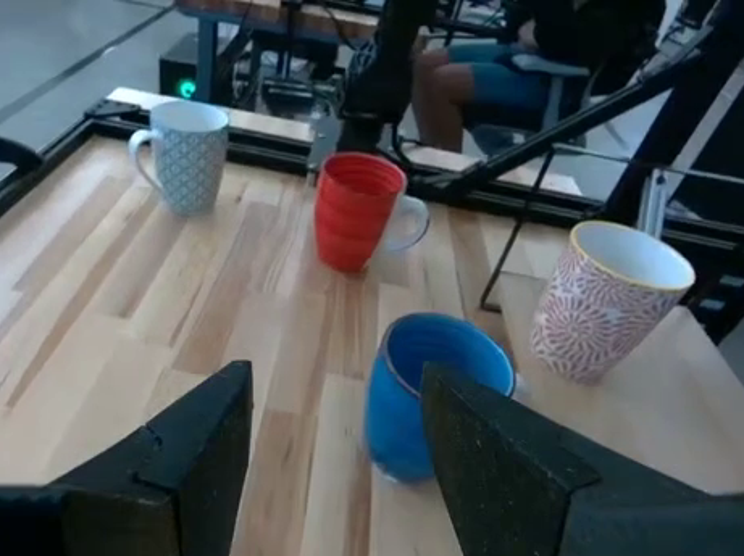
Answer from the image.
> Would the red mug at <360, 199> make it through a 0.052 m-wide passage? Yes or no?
no
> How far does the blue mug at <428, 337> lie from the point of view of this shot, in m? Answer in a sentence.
The blue mug at <428, 337> sits 0.373 m from the camera.
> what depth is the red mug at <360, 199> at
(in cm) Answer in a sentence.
Seen from the camera, the red mug at <360, 199> lies at a depth of 49.2 cm.
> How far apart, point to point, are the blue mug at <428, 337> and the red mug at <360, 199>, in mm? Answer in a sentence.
Measured in 3D, the distance from the blue mug at <428, 337> to the red mug at <360, 199> is 173 mm.
